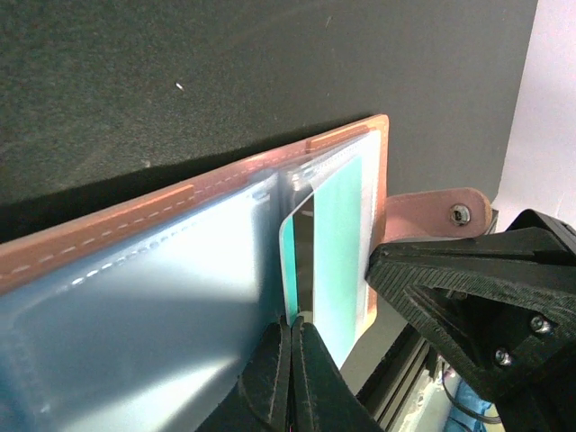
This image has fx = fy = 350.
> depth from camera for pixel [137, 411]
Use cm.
6.3 cm
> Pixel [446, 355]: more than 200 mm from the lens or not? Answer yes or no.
No
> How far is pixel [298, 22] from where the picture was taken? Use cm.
9.3 cm
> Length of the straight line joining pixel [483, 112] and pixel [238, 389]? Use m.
0.355 m
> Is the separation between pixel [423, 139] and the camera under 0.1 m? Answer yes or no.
No
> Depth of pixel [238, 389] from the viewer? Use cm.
5.9 cm
